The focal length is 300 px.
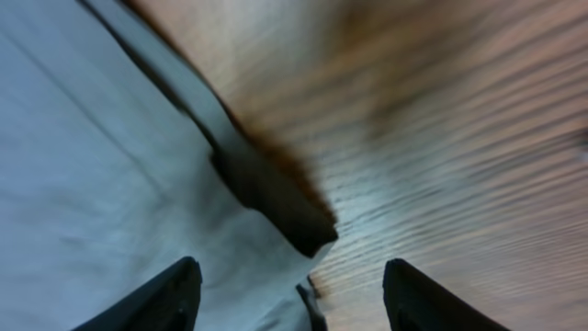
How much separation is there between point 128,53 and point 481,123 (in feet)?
0.477

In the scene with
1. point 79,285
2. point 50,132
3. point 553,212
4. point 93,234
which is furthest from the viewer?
point 79,285

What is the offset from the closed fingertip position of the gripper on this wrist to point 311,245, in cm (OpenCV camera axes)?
(1.1, 0.8, 6.5)

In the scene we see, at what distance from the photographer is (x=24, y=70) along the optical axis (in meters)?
0.135

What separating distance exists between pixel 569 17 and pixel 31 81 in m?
0.214

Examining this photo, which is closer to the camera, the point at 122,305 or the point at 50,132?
the point at 122,305

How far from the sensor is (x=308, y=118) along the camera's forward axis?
0.401 ft

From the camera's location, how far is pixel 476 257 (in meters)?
0.146

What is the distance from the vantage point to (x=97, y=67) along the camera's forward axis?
0.130 m

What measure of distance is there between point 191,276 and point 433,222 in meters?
0.109

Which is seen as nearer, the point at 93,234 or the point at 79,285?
the point at 93,234

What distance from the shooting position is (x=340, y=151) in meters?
0.127

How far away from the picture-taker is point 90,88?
13.6cm

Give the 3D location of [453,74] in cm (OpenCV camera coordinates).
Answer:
(5.9, -3.3, 10.7)

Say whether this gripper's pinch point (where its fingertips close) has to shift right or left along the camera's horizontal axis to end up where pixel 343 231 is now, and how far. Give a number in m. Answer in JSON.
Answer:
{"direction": "right", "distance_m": 0.026}

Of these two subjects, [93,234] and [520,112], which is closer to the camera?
[520,112]

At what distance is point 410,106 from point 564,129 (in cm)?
5.8

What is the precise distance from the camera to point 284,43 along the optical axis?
11.0 cm

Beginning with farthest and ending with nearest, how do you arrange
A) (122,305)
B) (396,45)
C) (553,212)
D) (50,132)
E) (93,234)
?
(93,234)
(50,132)
(553,212)
(396,45)
(122,305)

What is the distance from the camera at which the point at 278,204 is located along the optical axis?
0.501 ft

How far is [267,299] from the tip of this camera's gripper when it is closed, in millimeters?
106

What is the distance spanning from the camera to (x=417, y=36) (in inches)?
4.04

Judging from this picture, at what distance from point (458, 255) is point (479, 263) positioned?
0.012m

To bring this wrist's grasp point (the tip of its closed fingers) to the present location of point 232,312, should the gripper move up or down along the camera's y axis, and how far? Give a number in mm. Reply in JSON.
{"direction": "down", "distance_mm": 63}

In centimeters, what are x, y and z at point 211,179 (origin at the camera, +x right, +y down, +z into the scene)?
(-4.0, 0.8, 15.0)

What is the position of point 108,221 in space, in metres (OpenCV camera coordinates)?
(-0.107, 0.033, 0.174)

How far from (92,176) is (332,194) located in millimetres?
129
